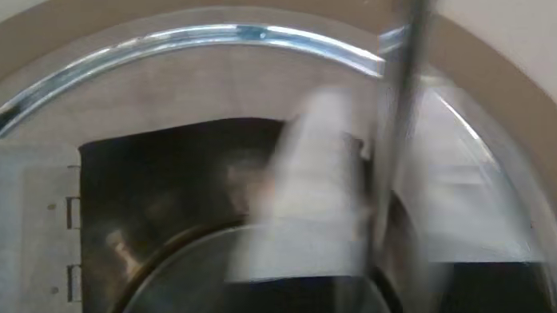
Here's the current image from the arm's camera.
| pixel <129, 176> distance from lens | 20.4cm |
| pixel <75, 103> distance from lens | 21.2cm |
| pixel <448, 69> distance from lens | 21.3cm |
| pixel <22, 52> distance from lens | 22.3cm |
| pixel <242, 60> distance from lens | 21.9cm |
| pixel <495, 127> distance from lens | 20.0cm |
